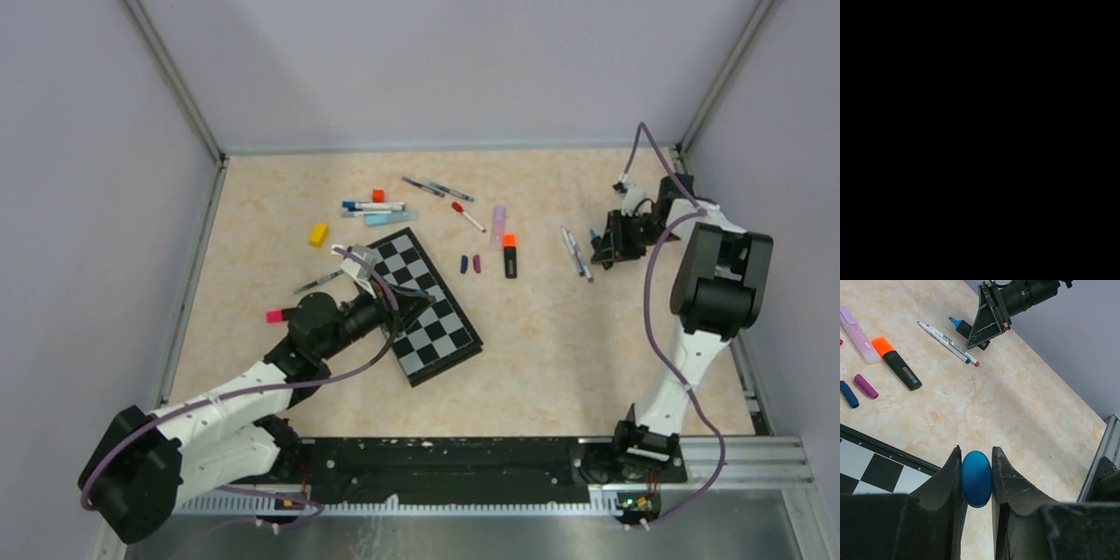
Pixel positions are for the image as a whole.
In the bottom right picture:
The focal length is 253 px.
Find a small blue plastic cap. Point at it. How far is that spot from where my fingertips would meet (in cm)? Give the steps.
Where the fingertips would meet: pixel (979, 452), depth: about 14.9 cm
Small blue plastic cap: pixel (976, 481), depth: about 11.4 cm
Forward = object depth - fingertip depth = 11.4 - 14.9 = -3.5 cm
Right of the fingertips: about -0.1 cm
Down from the fingertips: about 0.9 cm
Straight-line distance = sqrt(forward^2 + right^2 + down^2) = sqrt((-3.5)^2 + (-0.1)^2 + 0.9^2) = 3.6 cm
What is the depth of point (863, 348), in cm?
38.9
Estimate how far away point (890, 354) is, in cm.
40.4
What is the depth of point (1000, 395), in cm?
51.8
